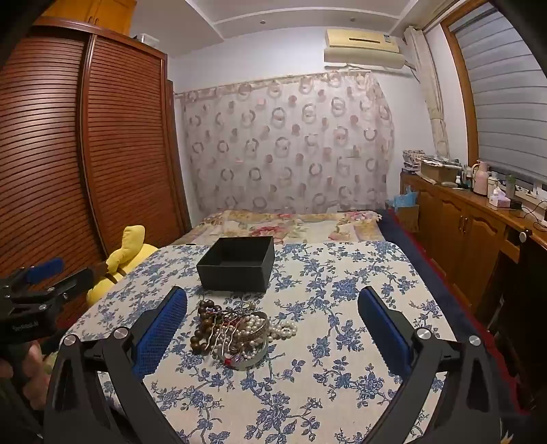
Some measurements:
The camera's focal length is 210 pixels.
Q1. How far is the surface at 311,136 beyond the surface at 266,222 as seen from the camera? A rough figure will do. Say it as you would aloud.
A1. Forty-seven centimetres

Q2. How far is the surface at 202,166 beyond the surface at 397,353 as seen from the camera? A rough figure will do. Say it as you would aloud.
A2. Two hundred twenty-one centimetres

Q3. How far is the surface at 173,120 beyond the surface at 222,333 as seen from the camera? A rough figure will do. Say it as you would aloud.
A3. One hundred seventy centimetres

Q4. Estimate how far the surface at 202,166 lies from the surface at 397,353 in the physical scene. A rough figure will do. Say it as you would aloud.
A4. Two hundred fifty centimetres

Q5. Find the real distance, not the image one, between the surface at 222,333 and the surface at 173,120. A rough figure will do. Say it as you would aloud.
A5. Two hundred forty-five centimetres

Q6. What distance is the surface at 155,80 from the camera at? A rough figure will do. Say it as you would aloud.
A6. One hundred one centimetres

